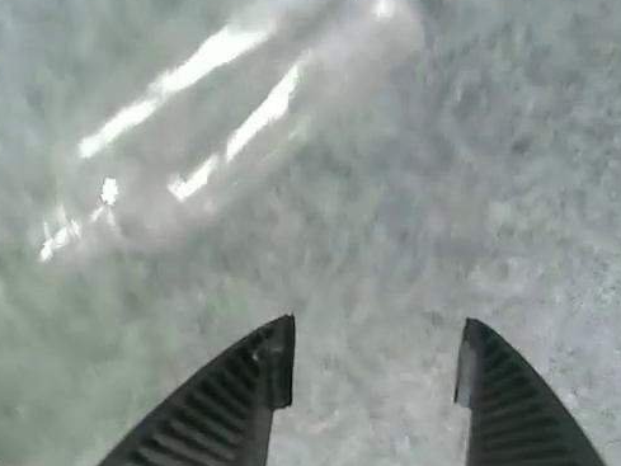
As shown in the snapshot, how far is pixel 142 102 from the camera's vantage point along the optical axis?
16.8 centimetres

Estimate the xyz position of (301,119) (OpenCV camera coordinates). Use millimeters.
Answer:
(-3, -33, 170)

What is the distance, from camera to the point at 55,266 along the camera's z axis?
18.3cm

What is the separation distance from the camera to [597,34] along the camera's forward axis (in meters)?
0.162

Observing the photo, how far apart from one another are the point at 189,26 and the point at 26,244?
0.082m

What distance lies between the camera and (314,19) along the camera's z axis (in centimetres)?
16.1

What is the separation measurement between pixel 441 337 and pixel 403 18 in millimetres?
104

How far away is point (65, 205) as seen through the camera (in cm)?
17.7

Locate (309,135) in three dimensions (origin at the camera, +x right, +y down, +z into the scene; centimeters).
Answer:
(0.0, -2.9, 17.2)

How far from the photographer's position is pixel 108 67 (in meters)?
0.165

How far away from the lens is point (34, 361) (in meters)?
0.194

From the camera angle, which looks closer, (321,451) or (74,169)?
(74,169)

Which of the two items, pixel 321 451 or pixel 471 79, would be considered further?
pixel 321 451

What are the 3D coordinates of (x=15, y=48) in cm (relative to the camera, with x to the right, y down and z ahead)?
(-7.9, -5.0, 16.4)

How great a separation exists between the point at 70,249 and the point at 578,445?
5.95 inches

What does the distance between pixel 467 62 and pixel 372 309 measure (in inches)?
3.29

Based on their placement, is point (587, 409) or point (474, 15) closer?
point (474, 15)

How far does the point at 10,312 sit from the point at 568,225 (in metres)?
0.180

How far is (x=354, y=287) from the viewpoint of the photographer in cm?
18.8

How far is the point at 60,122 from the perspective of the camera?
17.0cm

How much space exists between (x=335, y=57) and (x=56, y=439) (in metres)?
0.158
